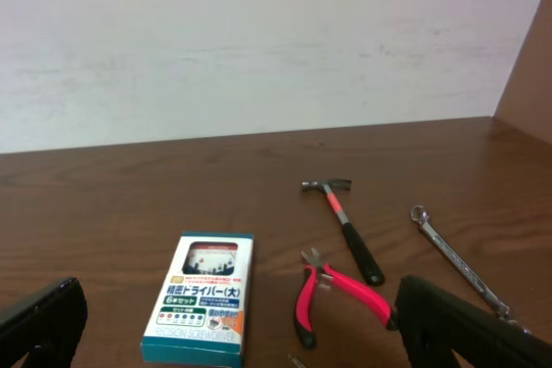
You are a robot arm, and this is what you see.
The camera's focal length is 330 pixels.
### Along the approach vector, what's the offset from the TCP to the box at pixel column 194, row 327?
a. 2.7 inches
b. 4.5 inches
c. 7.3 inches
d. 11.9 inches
b.

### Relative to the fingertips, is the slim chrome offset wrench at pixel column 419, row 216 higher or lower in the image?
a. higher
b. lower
a.

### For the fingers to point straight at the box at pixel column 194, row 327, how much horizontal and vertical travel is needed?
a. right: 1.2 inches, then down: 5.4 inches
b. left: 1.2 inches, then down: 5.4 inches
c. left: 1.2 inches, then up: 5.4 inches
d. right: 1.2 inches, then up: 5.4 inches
b.

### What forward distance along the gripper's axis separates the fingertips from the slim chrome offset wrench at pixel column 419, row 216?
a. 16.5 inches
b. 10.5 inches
b.

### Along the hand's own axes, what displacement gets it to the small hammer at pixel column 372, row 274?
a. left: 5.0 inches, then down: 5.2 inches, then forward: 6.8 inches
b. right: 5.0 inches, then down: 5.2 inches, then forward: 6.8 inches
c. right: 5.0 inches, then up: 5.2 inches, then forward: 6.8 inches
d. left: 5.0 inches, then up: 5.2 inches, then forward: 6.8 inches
b.

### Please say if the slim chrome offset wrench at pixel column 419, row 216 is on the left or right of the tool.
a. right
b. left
a.

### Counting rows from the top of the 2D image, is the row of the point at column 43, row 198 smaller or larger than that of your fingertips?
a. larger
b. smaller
b.

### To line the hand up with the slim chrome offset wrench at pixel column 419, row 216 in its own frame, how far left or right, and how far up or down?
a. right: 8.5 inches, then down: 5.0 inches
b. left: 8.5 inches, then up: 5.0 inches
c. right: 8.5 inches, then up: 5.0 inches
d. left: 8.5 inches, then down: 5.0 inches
a.

